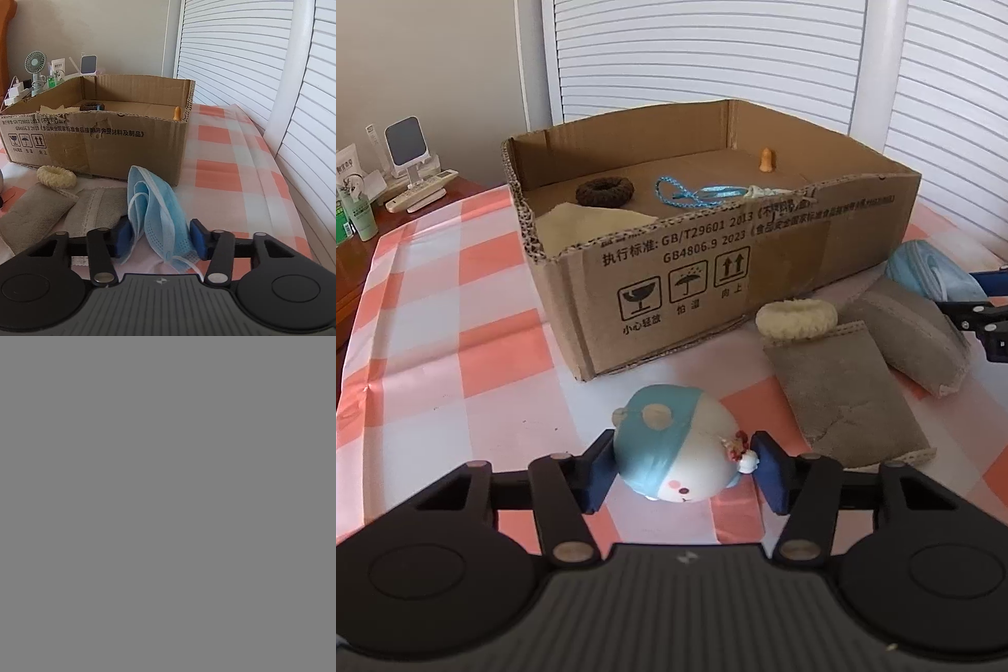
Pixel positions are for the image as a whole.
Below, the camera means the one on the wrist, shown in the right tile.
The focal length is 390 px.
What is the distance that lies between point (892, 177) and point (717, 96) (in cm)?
46.4

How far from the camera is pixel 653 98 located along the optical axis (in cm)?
62.4

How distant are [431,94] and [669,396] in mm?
885

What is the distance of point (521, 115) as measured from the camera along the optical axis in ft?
2.594

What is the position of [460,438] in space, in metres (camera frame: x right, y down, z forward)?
(-0.105, 0.050, 0.166)

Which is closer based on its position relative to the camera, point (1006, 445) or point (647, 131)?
point (1006, 445)

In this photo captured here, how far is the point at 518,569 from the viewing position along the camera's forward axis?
0.050 metres

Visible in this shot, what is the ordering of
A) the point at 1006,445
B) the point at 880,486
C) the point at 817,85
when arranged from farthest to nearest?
the point at 817,85 > the point at 1006,445 > the point at 880,486

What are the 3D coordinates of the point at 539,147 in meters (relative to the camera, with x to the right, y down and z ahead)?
(-0.122, -0.172, 0.307)

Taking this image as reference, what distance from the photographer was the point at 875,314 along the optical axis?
0.197 metres

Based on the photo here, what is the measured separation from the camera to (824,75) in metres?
0.408

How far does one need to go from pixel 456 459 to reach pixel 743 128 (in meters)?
0.392

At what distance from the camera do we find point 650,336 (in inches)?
7.28

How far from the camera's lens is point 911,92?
1.049ft

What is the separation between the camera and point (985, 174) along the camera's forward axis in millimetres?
310

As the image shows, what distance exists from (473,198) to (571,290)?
0.310m

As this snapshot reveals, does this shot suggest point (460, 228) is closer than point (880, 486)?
No

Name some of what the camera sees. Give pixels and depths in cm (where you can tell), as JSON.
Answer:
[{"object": "blue cord", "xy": [692, 194]}, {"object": "brown scrunchie", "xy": [605, 192], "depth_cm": 27.8}, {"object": "cream scrunchie", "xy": [795, 321], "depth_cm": 18.5}, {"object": "open cardboard box", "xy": [743, 279], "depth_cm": 18.9}, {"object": "round blue-and-white plush toy", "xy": [676, 450], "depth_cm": 11.5}]
